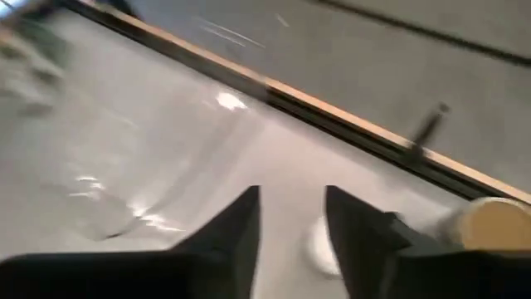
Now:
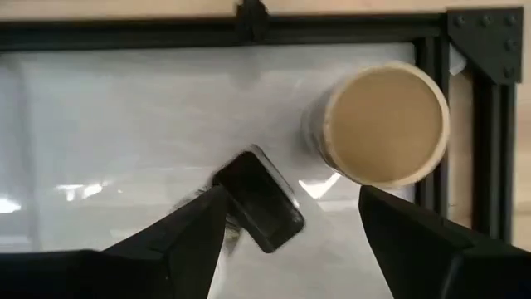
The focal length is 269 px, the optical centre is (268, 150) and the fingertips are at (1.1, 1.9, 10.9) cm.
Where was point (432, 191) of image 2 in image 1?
out of view
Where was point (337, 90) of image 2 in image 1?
[468, 212]
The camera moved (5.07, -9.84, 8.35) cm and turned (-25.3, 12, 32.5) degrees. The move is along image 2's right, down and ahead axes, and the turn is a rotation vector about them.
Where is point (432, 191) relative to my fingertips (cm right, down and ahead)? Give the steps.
In image 1: out of view, so can't triangulate
Depth: about 23.2 cm
Right of the camera: about 14.3 cm
Down from the camera: about 3.6 cm
From the fingertips = (right, down, depth) - fingertips = (14.3, 3.6, 23.2) - (1.1, 1.9, 10.9) = (13.2, 1.7, 12.3) cm
Would the fingertips close on that exact spot? no
